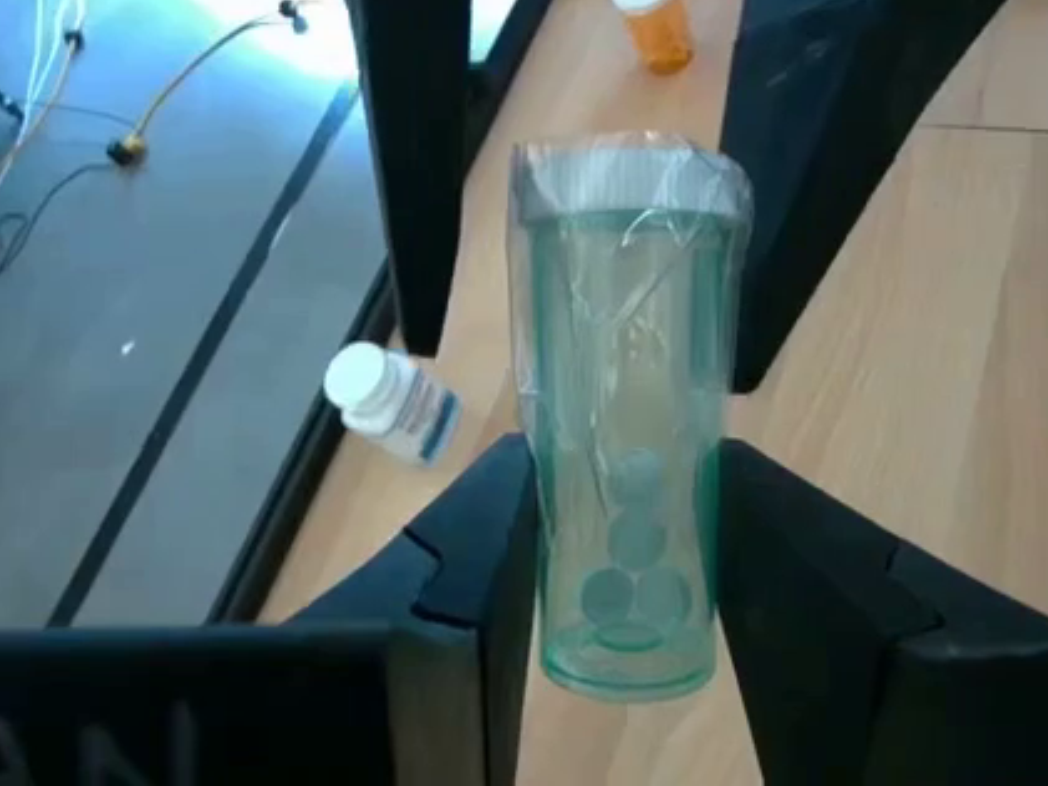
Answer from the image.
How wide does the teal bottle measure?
Maybe 2.5 cm.
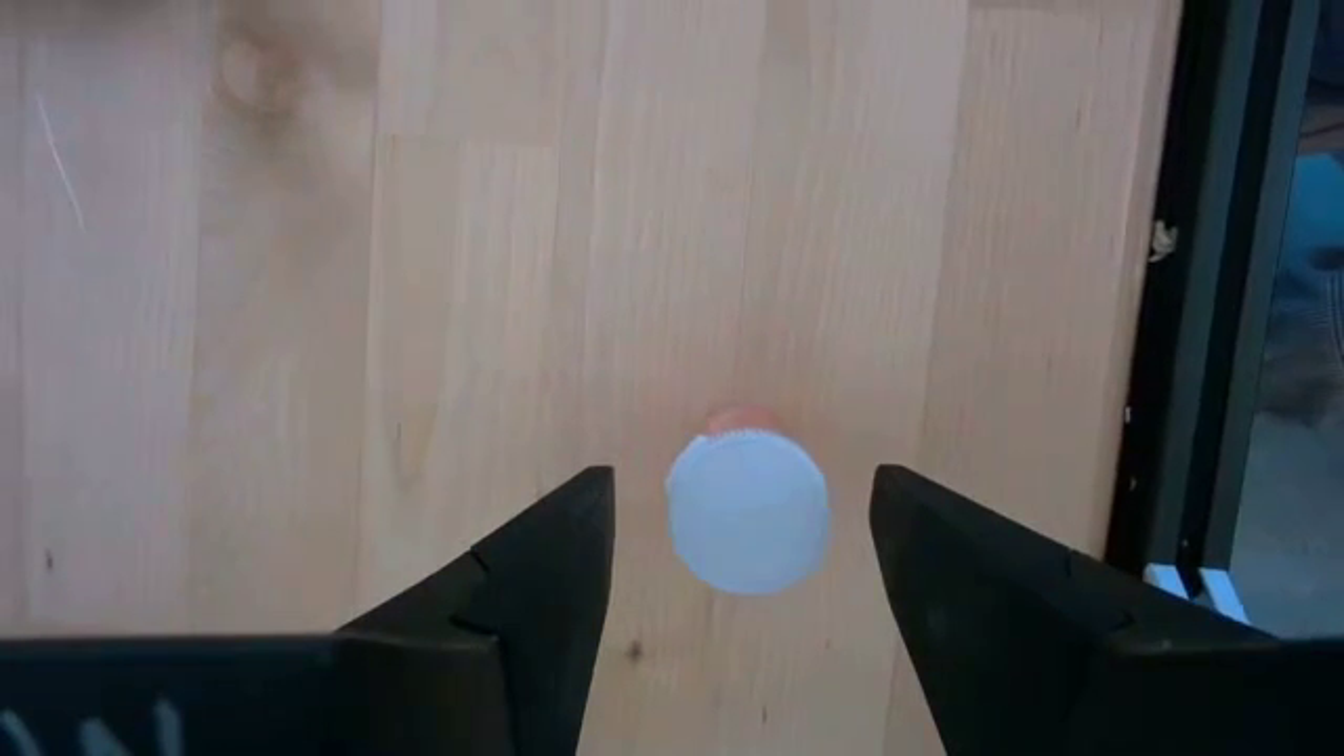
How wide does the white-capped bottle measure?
Maybe 2.6 cm.
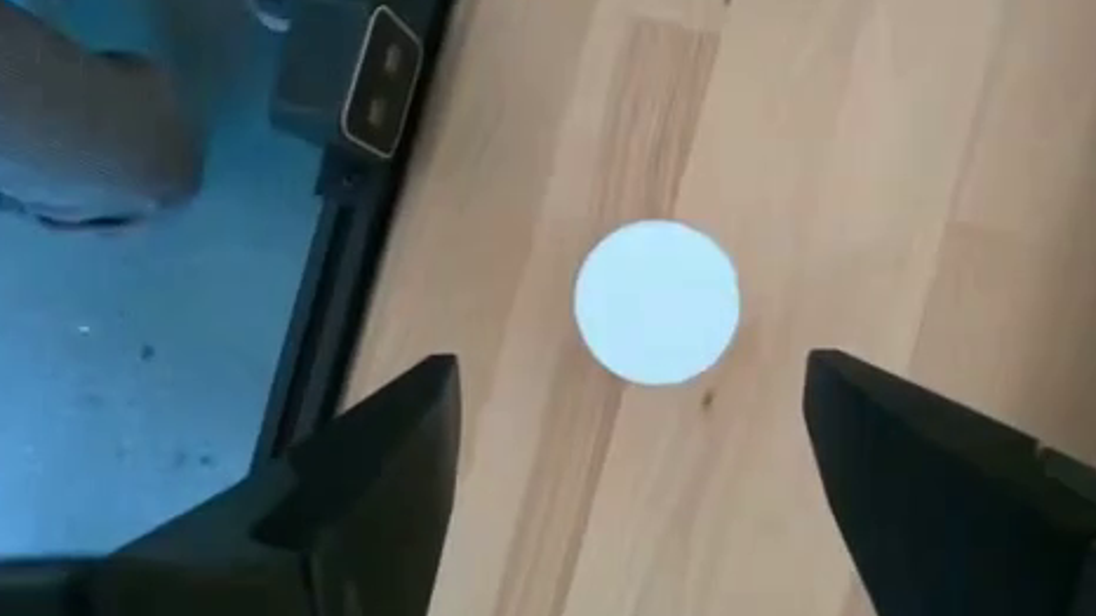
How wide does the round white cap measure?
Maybe 4.5 cm.
